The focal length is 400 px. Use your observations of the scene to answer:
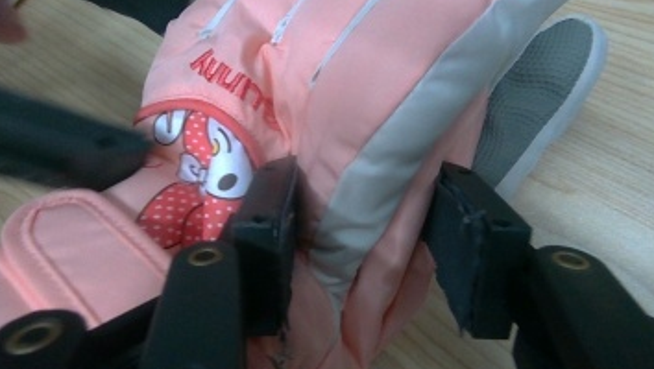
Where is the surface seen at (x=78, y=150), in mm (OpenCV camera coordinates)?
(-57, -8, 92)

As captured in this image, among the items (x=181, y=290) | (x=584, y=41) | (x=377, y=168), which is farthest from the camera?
(x=584, y=41)

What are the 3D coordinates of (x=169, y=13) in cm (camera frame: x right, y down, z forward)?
(-5.8, -6.3, 14.5)

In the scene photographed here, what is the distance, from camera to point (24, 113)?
0.290 feet

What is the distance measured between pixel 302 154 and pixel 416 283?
44 mm

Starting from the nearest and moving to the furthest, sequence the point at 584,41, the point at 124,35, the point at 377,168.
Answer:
1. the point at 377,168
2. the point at 584,41
3. the point at 124,35

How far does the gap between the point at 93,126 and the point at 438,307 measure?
0.117 meters

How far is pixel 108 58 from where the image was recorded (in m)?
0.197

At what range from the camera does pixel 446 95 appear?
7.4 centimetres

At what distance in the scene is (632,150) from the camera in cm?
14.0

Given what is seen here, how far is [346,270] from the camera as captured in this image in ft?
0.295

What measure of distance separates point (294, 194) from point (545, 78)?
0.097 m

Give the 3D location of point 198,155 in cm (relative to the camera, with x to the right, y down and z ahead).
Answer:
(-2.9, -0.6, 9.0)

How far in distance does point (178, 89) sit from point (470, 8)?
0.065m

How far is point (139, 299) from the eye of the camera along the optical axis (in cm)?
7.0

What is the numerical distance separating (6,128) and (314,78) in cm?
6.8

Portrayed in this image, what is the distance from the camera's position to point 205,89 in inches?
3.56

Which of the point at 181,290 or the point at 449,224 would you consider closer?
the point at 181,290

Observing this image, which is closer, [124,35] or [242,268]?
[242,268]

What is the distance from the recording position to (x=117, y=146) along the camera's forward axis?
0.308 feet

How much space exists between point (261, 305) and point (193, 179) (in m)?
0.034

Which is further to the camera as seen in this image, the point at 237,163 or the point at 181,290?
the point at 237,163

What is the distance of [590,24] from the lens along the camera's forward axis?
12.7 centimetres
